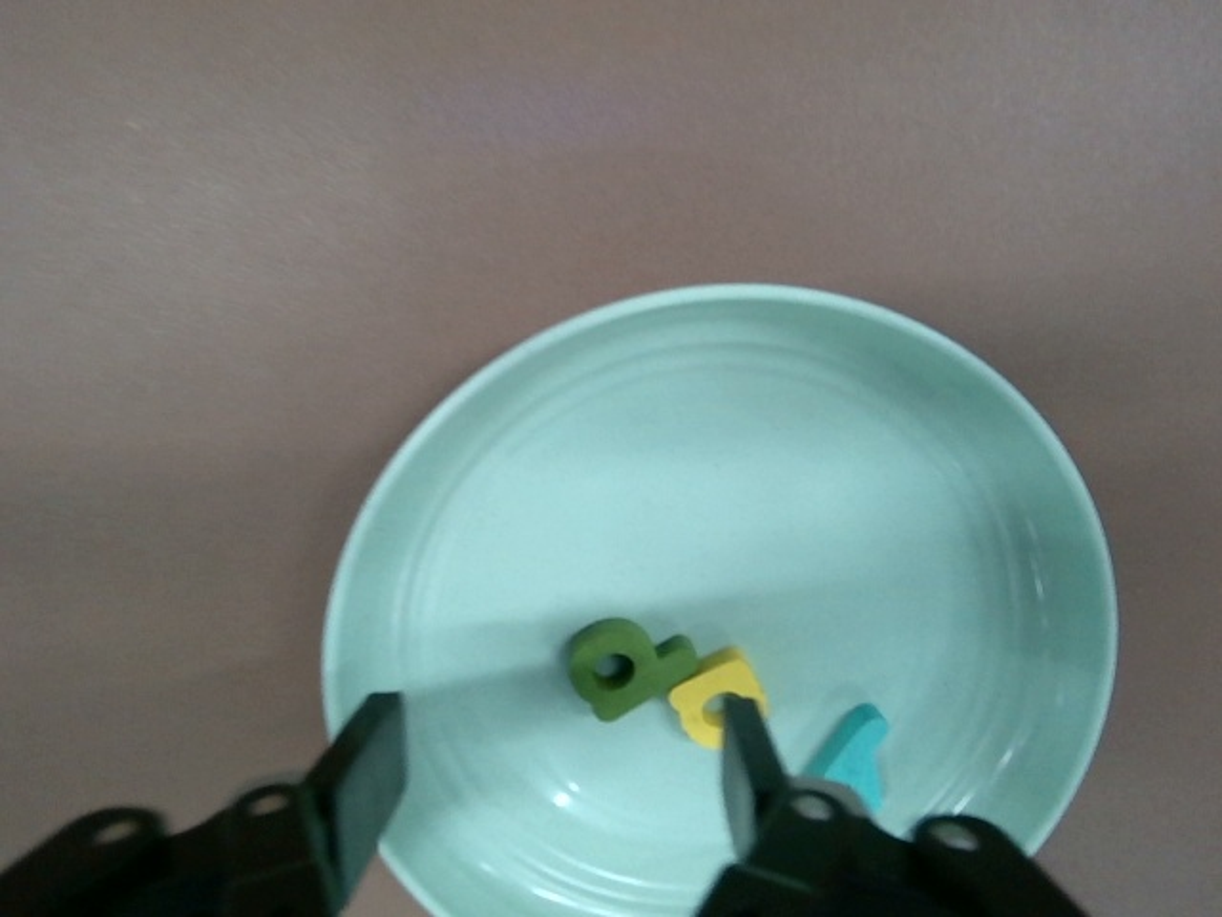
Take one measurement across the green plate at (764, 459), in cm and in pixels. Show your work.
Physical size ≈ 19.1 cm
Edge pixels: (323, 668), (1101, 526)
Apparent size = √((1101 − 323)² + (668 − 526)²) = 791 px
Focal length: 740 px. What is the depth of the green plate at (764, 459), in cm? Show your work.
Depth = focal length × physical size ÷ apparent size = 740 × 19.1 ÷ 791 = 17.9 cm
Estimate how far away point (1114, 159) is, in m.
0.185
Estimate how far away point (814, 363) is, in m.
0.182
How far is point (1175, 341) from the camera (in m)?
0.196
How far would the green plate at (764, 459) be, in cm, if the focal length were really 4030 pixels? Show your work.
Depth = focal length × physical size ÷ apparent size = 4030 × 19.1 ÷ 791 = 97.3 cm
